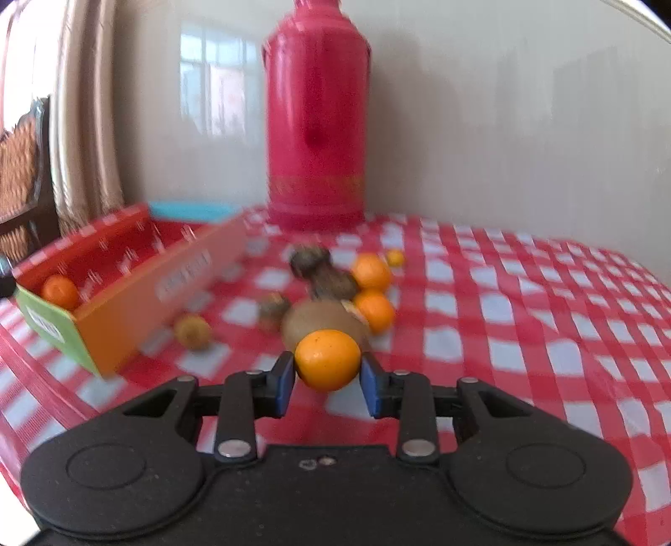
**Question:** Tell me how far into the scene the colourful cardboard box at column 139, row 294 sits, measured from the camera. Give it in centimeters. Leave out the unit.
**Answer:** 20.6

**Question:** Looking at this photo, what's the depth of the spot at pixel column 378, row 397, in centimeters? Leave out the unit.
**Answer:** 9.2

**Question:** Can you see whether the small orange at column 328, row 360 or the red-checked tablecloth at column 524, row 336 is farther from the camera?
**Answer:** red-checked tablecloth

